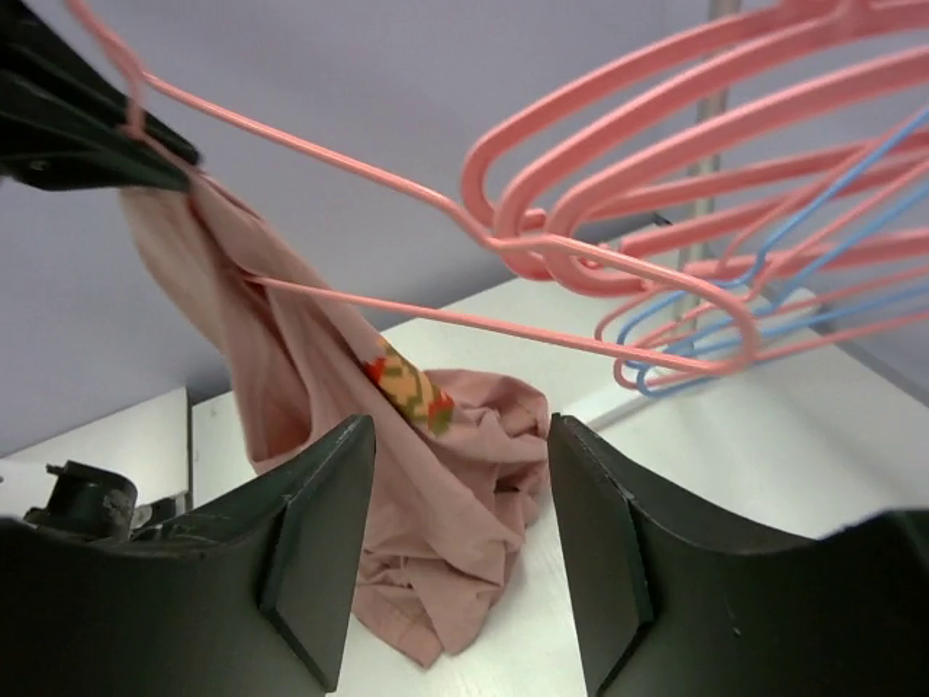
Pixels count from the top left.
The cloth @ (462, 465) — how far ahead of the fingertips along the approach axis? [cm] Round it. 14
